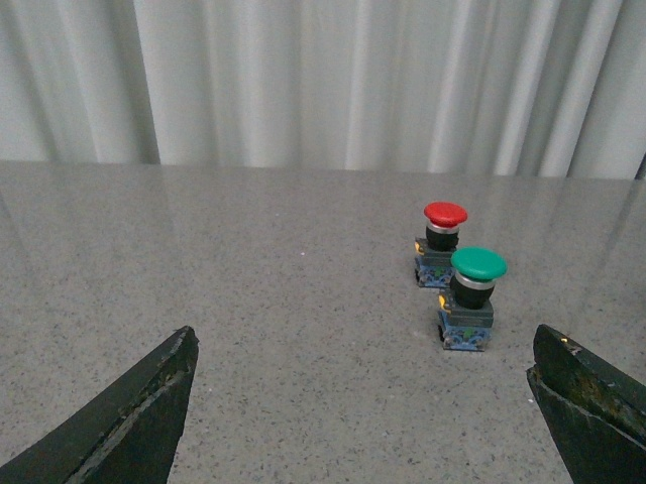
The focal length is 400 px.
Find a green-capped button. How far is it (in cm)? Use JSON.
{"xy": [476, 262], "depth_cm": 27.0}
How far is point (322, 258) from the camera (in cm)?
41.7
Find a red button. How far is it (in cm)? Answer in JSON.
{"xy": [445, 214], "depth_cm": 35.0}
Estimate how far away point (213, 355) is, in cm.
29.4
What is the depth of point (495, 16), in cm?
58.2
